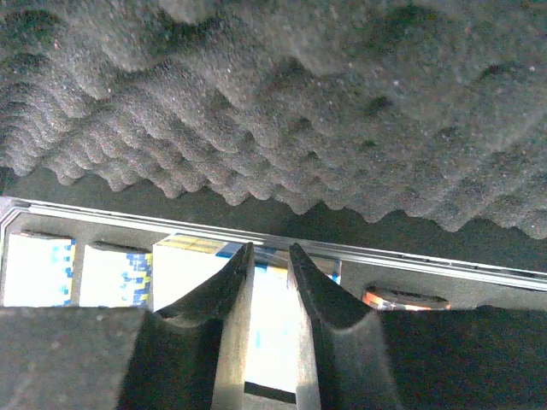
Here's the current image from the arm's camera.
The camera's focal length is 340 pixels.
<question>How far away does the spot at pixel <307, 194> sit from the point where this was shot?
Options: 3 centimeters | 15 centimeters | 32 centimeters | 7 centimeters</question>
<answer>15 centimeters</answer>
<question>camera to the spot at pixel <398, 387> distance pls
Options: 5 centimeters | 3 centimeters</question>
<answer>3 centimeters</answer>
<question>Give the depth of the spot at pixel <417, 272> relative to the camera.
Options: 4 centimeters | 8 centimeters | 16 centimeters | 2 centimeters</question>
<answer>16 centimeters</answer>
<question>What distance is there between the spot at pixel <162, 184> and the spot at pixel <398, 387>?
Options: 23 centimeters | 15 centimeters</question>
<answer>15 centimeters</answer>
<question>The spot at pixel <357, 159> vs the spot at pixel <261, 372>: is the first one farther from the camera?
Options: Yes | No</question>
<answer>No</answer>
